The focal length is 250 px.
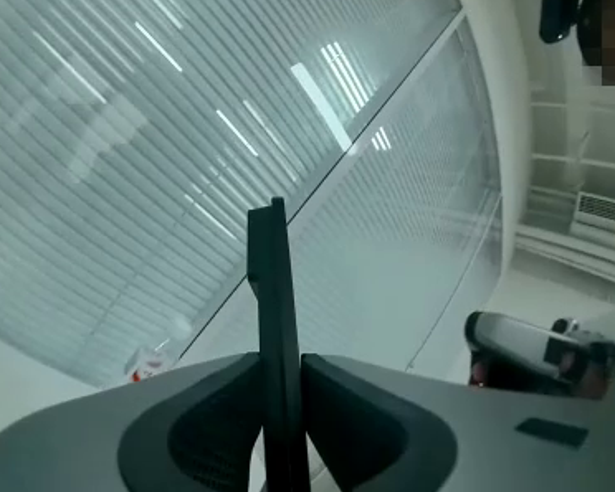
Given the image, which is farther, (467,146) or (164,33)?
(467,146)

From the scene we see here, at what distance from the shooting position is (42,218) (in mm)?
239

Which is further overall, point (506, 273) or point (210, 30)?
point (506, 273)

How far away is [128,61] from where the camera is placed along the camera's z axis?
0.247 m

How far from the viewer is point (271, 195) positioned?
46.9 cm

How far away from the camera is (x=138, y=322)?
37.5cm

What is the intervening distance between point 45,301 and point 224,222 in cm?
33.5

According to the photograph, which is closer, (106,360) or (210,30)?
(210,30)

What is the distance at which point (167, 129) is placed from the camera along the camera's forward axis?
0.319 metres

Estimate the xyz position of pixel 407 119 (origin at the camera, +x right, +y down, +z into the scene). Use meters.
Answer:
(0.292, -0.356, 0.650)

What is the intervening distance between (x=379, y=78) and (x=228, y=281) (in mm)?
598

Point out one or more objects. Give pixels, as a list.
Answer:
- thin black handset (268, 293)

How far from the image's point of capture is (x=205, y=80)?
0.326 metres

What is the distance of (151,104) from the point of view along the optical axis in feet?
0.953

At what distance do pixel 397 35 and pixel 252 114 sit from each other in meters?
0.513

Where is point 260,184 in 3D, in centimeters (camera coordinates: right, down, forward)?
(-8.6, -11.5, 44.6)

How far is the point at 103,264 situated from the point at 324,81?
539 millimetres

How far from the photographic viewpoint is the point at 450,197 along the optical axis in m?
0.935
